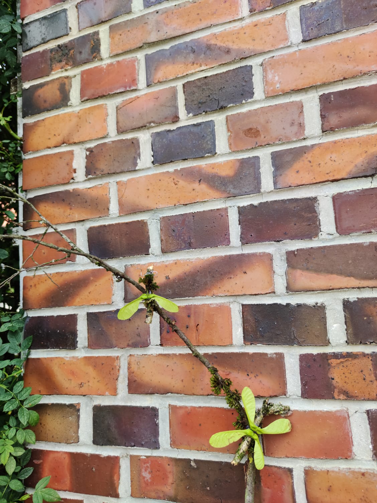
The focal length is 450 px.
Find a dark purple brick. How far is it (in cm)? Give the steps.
Location: (284, 325)
Opposite edges: (243, 322), (326, 327)
Apparent size = sqrt((326 - 243)^2 + (327 - 322)^2) = 83 px
Real size: about 11.1 cm
Depth = focal length * real size / apparent size = 450 * 11.1 / 83 = 60.2 cm
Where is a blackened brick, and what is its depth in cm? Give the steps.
Location: (218, 90)
Opposite edges: (185, 101), (252, 79)
Apparent size = sqrt((252 - 185)^2 + (101 - 79)^2) = 71 px
Real size: about 10.4 cm
Depth = focal length * real size / apparent size = 450 * 10.4 / 71 = 65.9 cm
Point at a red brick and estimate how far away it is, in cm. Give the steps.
Location: (199, 375)
Opposite edges: (128, 374), (285, 372)
Apparent size = sqrt((285 - 128)^2 + (374 - 372)^2) = 157 px
Real size: about 21.9 cm
Depth = focal length * real size / apparent size = 450 * 21.9 / 157 = 62.8 cm
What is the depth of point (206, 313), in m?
0.63
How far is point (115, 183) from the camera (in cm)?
69.5
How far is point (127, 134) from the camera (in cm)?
69.6
